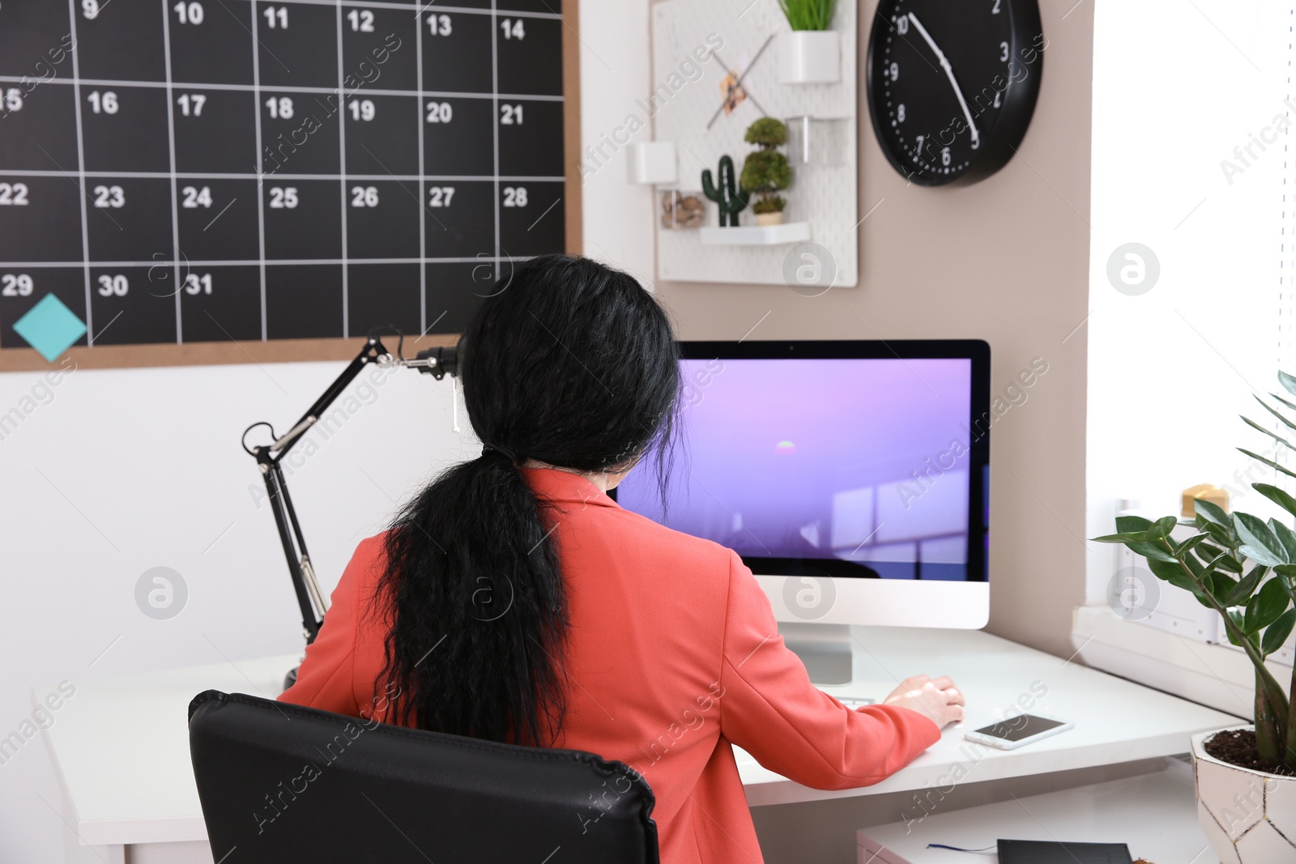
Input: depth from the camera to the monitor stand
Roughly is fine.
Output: 7ft.
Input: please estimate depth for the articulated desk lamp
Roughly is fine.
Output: 8ft.
